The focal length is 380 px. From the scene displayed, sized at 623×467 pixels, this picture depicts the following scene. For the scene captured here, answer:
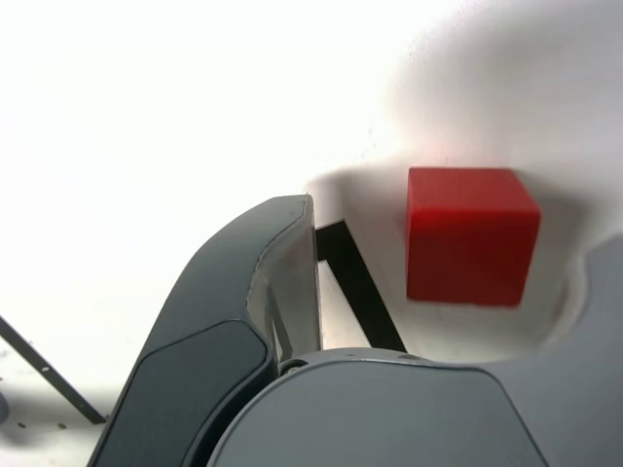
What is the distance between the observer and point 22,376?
312 mm

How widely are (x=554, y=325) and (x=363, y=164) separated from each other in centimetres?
12.2

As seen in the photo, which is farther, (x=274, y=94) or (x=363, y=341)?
(x=363, y=341)

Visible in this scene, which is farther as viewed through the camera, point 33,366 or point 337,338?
point 33,366

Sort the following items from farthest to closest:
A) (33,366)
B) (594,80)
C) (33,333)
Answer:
(33,366) > (33,333) > (594,80)

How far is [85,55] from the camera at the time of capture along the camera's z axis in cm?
16.4

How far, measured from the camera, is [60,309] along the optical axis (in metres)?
0.257

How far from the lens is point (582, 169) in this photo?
0.145 meters

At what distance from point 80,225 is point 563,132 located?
23.9cm

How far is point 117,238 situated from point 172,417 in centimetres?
17.8

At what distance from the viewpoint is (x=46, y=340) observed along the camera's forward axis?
279 mm

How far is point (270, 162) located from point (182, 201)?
5.3 cm

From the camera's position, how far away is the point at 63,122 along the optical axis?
183 mm

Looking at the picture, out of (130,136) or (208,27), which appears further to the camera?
(130,136)

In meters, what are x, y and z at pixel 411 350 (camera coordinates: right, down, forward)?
(0.057, 0.065, 0.210)

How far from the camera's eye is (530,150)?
146 mm

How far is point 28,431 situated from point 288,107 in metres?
0.409

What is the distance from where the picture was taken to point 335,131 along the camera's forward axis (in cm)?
15.8

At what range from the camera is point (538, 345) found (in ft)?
0.624

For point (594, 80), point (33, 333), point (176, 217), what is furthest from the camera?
point (33, 333)

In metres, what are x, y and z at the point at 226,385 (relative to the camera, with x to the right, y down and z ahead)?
(-0.014, 0.026, 0.064)

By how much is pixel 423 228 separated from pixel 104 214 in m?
0.172

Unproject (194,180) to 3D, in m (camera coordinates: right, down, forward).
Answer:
(-0.055, -0.026, 0.184)
